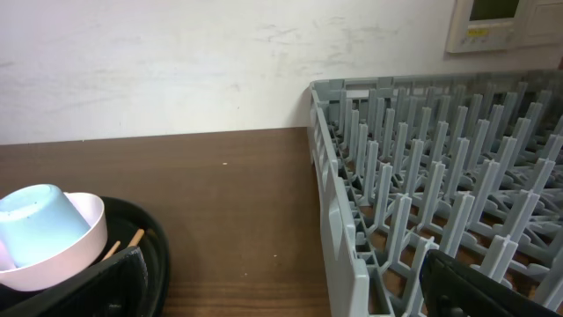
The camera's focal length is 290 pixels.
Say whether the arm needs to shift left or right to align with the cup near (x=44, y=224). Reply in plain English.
For alignment with the cup near (x=44, y=224), the direction of travel is left.
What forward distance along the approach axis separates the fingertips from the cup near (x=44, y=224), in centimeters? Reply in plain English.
Along where the gripper points, the separation between its tips and the cup near (x=44, y=224) is 15.7 cm.
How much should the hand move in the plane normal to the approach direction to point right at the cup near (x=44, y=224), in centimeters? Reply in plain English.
Aligning the claw with the cup near (x=44, y=224) in gripper coordinates takes 23.7 cm to the left and 10.9 cm down.
